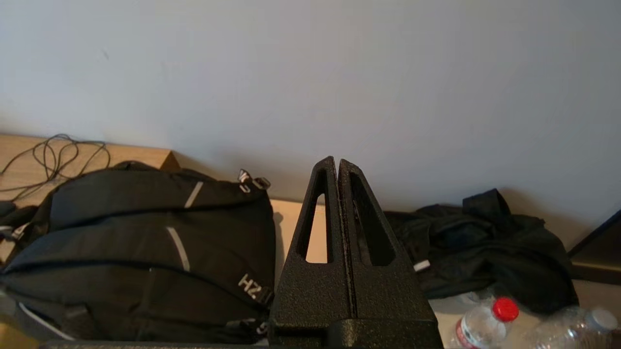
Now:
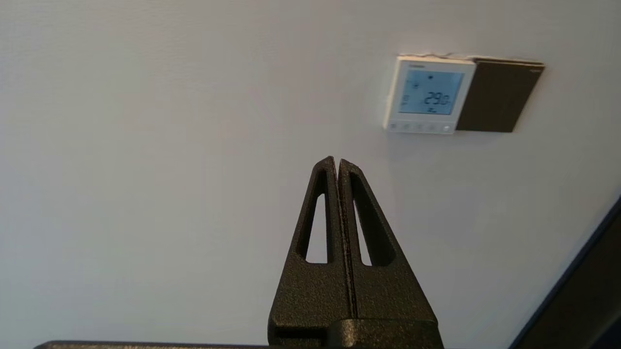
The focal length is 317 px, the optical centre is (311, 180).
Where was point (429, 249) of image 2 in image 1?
[591, 23]
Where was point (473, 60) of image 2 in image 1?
out of view
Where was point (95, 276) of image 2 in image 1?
[230, 43]
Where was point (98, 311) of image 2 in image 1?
[231, 86]
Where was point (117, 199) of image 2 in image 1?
out of view
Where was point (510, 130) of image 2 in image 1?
out of view
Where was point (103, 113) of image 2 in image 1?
out of view
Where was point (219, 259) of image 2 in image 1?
[342, 26]
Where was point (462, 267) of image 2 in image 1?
out of view
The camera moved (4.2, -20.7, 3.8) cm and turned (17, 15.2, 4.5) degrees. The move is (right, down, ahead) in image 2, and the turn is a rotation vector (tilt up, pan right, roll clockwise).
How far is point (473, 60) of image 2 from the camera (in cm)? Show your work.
In image 1: out of view, so can't triangulate
Depth ≈ 35.6 cm
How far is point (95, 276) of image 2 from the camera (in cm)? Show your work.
In image 1: (230, 43)
Lens distortion: small
Corrected for the turn = (230, 43) rotated by (-17, -15.2, -4.5) degrees = (134, 146)
Parallax in y = 146 - 276 = -130 px
Pixels from centre = 146 - 180 = -34 px
Depth = (focal length · move down - pixels from centre · move ahead) / parallax = (317 · (-20.7) - (-34) · 3.8) / (-130) = (-6561.9 - (-129.2)) / (-130) = -6432.7 / (-130) = 49.5 cm
